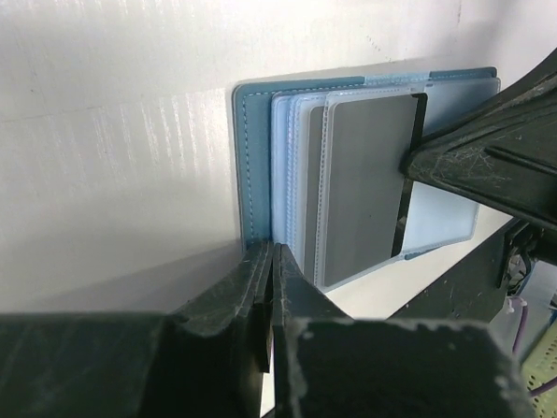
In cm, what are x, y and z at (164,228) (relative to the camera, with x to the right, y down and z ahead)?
(-3.8, 0.7, 12.4)

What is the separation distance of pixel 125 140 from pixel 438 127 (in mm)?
145

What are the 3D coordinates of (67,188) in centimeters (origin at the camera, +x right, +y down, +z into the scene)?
(-5.8, -0.6, 10.1)

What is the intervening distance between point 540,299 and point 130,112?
714 mm

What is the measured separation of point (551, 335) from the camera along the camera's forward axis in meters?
0.70

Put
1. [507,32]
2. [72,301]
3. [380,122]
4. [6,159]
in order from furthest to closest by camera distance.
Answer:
1. [507,32]
2. [380,122]
3. [72,301]
4. [6,159]

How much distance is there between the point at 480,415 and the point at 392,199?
0.16 metres

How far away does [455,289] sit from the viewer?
0.32 meters

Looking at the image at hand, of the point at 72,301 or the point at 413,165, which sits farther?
the point at 413,165

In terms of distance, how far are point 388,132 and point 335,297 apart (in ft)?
0.31

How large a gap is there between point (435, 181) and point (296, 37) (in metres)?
0.09

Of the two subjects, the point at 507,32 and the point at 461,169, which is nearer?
the point at 461,169

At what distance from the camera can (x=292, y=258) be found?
0.393 feet

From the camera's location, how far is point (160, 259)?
12.6cm

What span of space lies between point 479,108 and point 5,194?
0.603ft

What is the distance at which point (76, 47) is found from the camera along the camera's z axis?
3.64 inches

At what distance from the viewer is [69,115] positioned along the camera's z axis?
0.315 feet

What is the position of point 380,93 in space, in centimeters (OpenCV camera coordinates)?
(4.3, -4.8, 15.1)

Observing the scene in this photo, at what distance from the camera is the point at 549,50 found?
0.29 m

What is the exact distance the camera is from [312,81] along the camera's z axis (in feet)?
0.47

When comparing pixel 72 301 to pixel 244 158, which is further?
pixel 244 158

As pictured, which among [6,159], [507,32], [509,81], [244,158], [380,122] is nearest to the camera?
[6,159]

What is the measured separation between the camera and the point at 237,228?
0.14m
